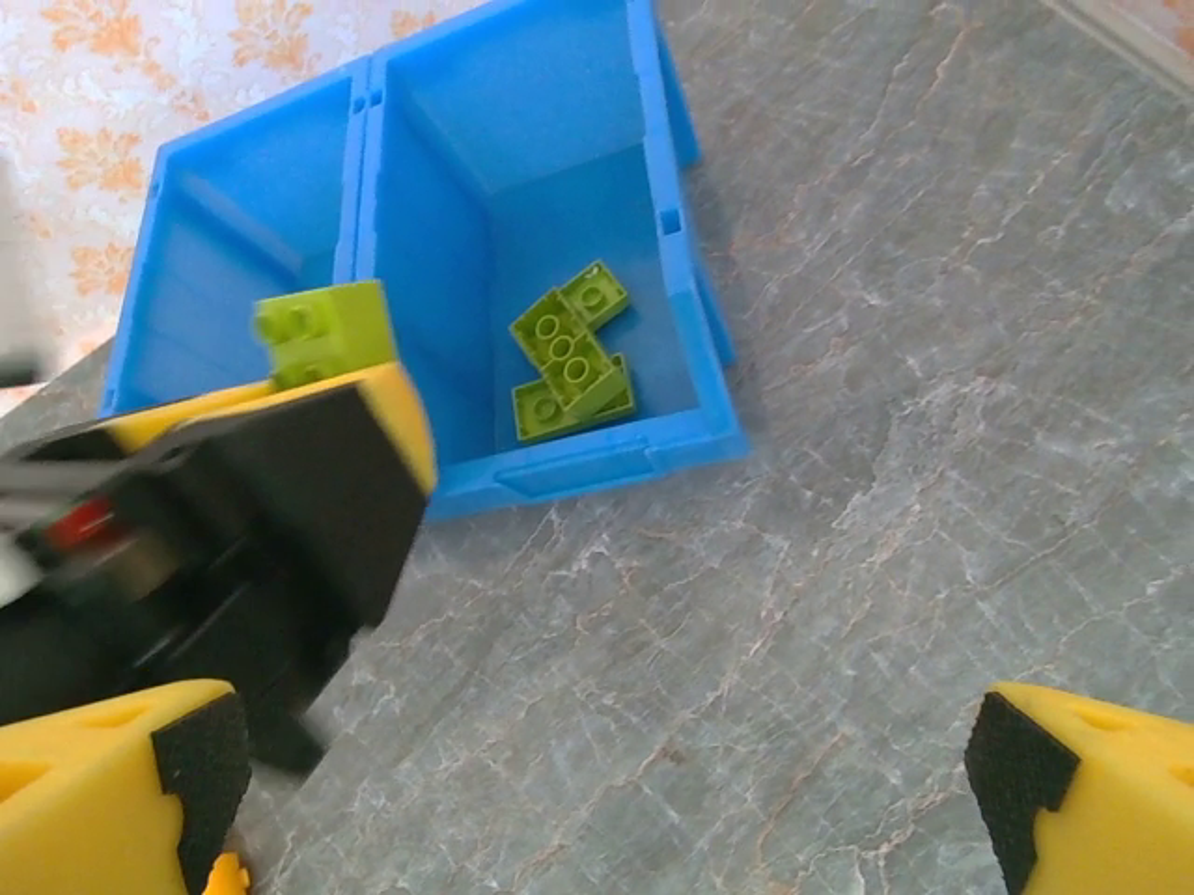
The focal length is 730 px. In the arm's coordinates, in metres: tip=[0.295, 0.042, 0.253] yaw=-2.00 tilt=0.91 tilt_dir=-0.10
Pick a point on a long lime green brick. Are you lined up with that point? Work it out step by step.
Long lime green brick: at (553, 336)
Going straight down, the gripper lands at: (827, 733)
Error right in the image ≈ -0.109 m
Error up in the image ≈ 0.188 m
Image right, in the arm's axes = (cos(yaw), sin(yaw)) = (cos(-2.00), sin(-2.00)) = (-0.416, -0.909)
Image up, in the arm's axes = (-sin(yaw), cos(yaw)) = (0.909, -0.416)
Move = error right × image right + error up × image up = -0.109 × (-0.416, -0.909) + 0.188 × (0.909, -0.416) = (0.216, 0.021) m
Goal = tip + move = (0.295, 0.042) + (0.216, 0.021) = (0.511, 0.063) m
Distance to move = √(0.216² + 0.021²) = 0.217 m
Lined up (within 0.02 m)? 0.217 ≥ 0.02, so no
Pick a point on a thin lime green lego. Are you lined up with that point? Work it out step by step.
Thin lime green lego: at (321, 334)
Going straight down, the gripper lands at: (827, 733)
Error right in the image ≈ -0.098 m
Error up in the image ≈ 0.099 m
Image right, in the arm's axes = (cos(yaw), sin(yaw)) = (cos(-2.00), sin(-2.00)) = (-0.416, -0.909)
Image up, in the arm's axes = (-sin(yaw), cos(yaw)) = (0.909, -0.416)
Move = error right × image right + error up × image up = -0.098 × (-0.416, -0.909) + 0.099 × (0.909, -0.416) = (0.131, 0.048) m
Goal = tip + move = (0.295, 0.042) + (0.131, 0.048) = (0.426, 0.090) m
Distance to move = √(0.131² + 0.048²) = 0.140 m
Lined up (within 0.02 m)? 0.140 ≥ 0.02, so no
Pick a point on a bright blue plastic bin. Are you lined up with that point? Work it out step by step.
Bright blue plastic bin: at (512, 144)
Going straight down, the gripper lands at: (827, 733)
Error right in the image ≈ -0.142 m
Error up in the image ≈ 0.331 m
Image right, in the arm's axes = (cos(yaw), sin(yaw)) = (cos(-2.00), sin(-2.00)) = (-0.416, -0.909)
Image up, in the arm's axes = (-sin(yaw), cos(yaw)) = (0.909, -0.416)
Move = error right × image right + error up × image up = -0.142 × (-0.416, -0.909) + 0.331 × (0.909, -0.416) = (0.360, -0.009) m
Goal = tip + move = (0.295, 0.042) + (0.360, -0.009) = (0.655, 0.033) m
Distance to move = √(0.360² + (-0.009)²) = 0.360 m
Lined up (within 0.02 m)? 0.360 ≥ 0.02, so no
